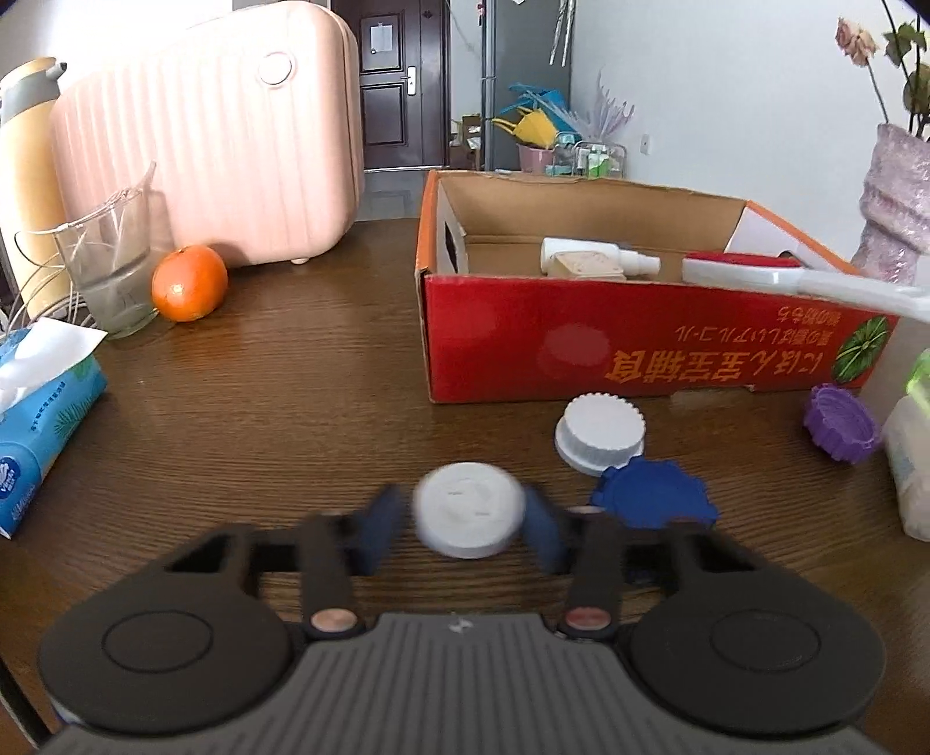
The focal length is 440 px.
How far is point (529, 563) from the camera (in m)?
0.148
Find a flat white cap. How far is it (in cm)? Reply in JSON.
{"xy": [469, 508], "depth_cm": 14.4}
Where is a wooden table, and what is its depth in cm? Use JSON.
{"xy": [279, 407], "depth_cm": 21.5}
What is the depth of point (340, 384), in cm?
22.9
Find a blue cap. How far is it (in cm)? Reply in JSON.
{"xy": [650, 493], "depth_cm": 15.2}
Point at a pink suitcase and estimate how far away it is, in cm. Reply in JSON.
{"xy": [209, 133], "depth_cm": 25.5}
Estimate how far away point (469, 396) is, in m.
0.212
